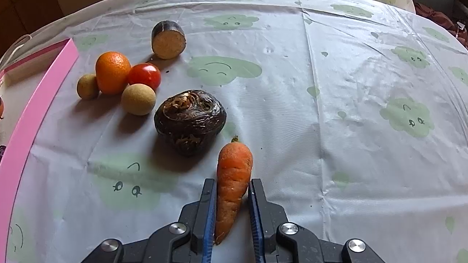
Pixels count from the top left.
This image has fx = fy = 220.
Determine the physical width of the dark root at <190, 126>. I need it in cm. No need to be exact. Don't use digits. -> Four centimetres
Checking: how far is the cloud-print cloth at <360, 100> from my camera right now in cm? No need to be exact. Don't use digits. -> Sixteen centimetres
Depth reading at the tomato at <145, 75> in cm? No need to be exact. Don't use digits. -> Seventeen centimetres
